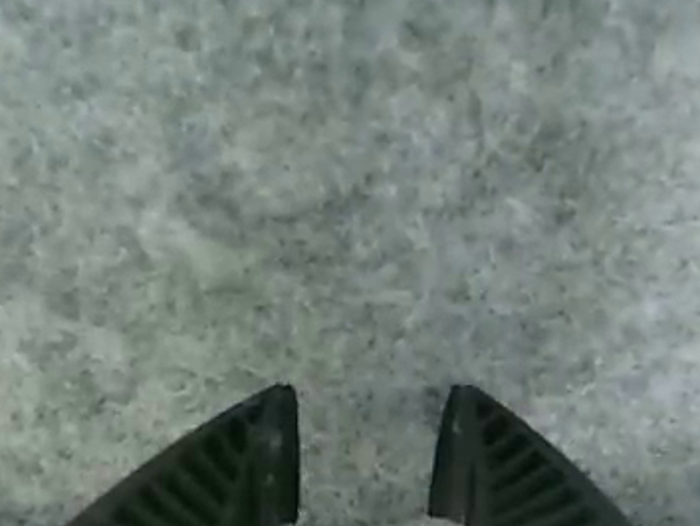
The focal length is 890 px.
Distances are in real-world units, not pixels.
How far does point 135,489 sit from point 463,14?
0.070m

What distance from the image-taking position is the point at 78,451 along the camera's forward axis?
4.99 inches

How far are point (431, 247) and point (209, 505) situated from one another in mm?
44

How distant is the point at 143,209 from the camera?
0.391 ft

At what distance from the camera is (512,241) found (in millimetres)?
121

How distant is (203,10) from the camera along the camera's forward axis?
4.47 inches

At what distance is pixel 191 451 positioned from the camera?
0.358 ft

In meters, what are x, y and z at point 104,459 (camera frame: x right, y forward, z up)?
(-0.035, 0.127, -0.028)

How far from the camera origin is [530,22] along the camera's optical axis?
0.115 meters

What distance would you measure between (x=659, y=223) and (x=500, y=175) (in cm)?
2.3

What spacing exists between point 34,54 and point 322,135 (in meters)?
0.037

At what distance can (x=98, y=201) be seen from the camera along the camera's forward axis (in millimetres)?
119

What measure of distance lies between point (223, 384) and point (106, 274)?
22mm

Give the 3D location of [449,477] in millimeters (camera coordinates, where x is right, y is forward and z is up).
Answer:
(13, 118, -28)

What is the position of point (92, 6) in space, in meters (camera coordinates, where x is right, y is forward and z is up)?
(-0.032, 0.113, 0.032)

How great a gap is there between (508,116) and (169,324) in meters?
0.054

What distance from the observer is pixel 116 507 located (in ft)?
0.326

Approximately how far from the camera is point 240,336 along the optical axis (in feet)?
0.405
